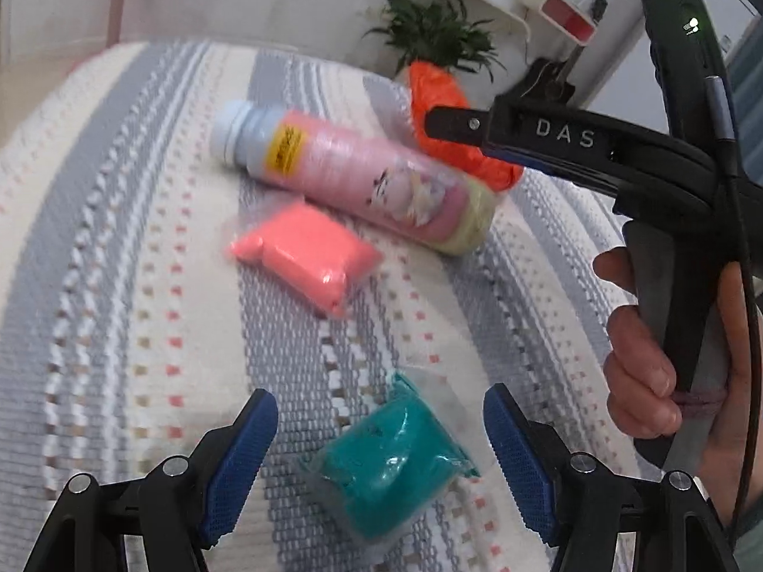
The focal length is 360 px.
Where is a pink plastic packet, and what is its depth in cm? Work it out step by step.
Location: (309, 250)
Opposite edges: (259, 223), (359, 284)
Size in the image = sqrt((359 - 259)^2 + (284 - 223)^2) = 117 px
True size ≈ 5.8 cm
Depth = focal length * true size / size in the image = 360 * 5.8 / 117 = 17.8 cm
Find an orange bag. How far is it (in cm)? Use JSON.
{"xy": [433, 85], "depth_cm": 27.6}
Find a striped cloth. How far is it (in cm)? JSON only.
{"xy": [90, 332], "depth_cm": 11.4}
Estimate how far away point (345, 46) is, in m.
1.261
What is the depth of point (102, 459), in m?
0.092
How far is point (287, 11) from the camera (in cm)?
105.1
